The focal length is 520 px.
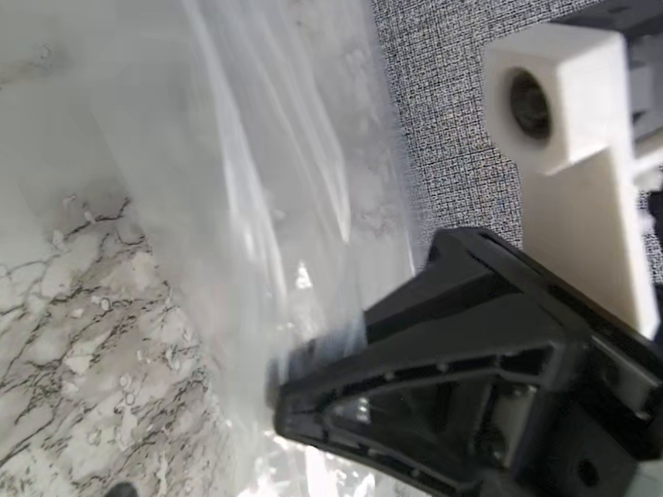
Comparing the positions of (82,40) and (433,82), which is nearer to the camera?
(82,40)

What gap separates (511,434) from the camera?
0.497 ft

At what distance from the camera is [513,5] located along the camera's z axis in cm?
65.7

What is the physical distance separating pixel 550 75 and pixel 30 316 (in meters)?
0.18

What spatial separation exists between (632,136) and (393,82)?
2.042 feet

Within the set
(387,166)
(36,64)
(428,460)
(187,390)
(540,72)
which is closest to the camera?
(540,72)

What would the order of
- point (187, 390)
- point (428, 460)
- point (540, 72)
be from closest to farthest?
point (540, 72), point (428, 460), point (187, 390)

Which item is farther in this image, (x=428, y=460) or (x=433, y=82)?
(x=433, y=82)

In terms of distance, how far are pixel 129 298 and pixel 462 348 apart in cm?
15.5

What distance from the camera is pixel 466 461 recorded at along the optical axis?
0.16 m

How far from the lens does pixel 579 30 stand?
0.415ft

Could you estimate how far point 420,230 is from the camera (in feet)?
2.46

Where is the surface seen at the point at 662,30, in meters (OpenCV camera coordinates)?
(0.075, -0.047, 0.119)

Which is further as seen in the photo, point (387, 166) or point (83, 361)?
point (387, 166)

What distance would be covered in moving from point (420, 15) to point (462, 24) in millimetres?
57

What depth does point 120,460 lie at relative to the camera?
0.711 feet

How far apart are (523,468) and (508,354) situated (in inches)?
1.40

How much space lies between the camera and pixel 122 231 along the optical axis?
23.1cm

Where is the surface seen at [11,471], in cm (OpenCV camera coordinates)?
(-10.9, 7.0, 17.4)

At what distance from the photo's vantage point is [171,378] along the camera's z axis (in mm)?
250

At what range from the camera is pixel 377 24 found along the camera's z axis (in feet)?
2.34

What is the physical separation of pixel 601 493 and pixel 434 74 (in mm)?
630

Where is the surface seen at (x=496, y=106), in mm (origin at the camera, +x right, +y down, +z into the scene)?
(45, -37, 142)
